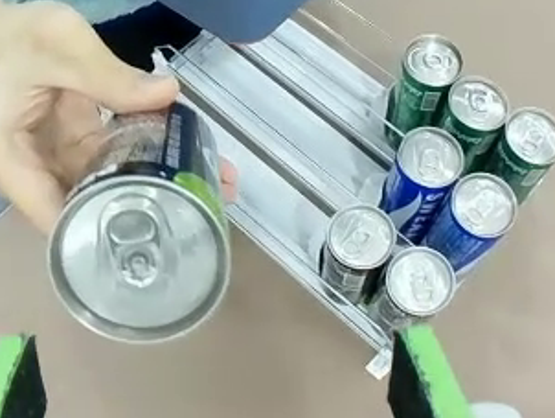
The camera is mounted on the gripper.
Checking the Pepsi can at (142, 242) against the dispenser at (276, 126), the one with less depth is the Pepsi can.
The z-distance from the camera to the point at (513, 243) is 62.3 cm.
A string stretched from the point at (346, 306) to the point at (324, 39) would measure 29.6 cm.
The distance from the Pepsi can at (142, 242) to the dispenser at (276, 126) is 43.9 cm.
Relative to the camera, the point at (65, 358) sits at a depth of 57.7 cm.
